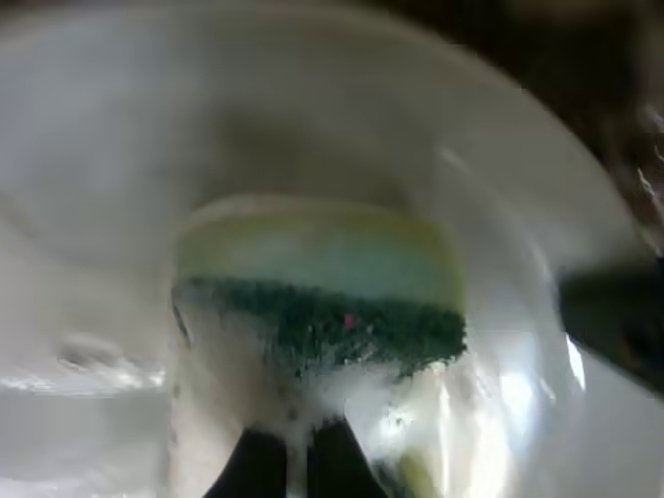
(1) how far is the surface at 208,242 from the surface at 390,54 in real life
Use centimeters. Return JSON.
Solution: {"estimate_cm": 5.2}
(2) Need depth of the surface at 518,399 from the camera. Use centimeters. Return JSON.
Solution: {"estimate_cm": 11.4}
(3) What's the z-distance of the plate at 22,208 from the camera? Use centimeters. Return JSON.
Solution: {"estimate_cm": 8.3}
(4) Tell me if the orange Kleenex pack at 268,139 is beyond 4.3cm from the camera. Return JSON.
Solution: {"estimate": null}
